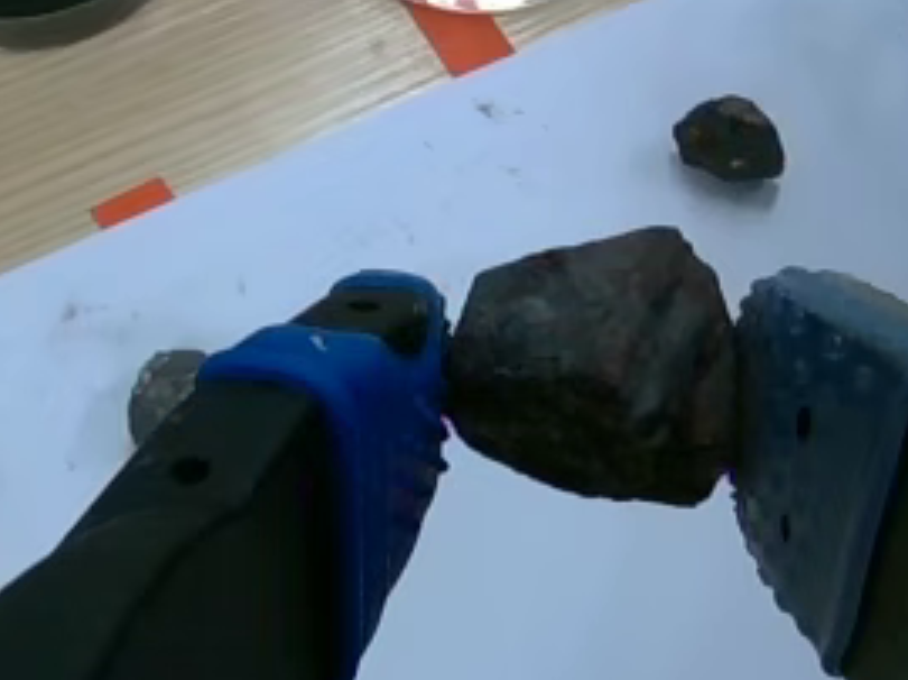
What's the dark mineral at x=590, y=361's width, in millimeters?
30mm
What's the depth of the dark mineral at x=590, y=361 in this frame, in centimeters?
13.0cm
